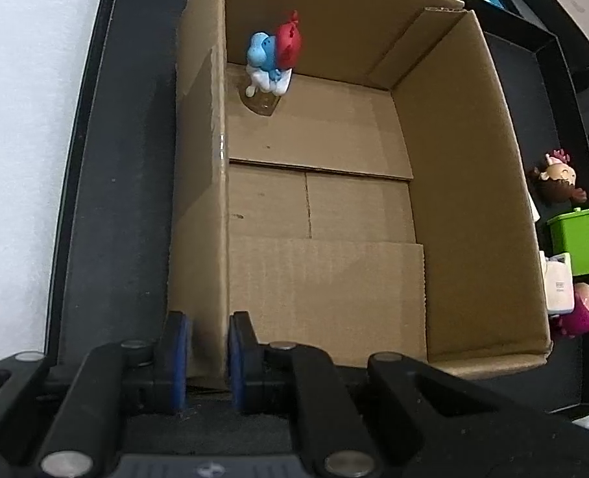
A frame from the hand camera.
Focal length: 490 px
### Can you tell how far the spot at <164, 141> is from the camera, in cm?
That's 26.2 centimetres.

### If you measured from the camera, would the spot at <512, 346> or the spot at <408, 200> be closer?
That's the spot at <512, 346>.

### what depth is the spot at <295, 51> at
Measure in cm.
That's 24.1 centimetres.

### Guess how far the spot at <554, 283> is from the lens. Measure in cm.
Looks like 30.1 centimetres.

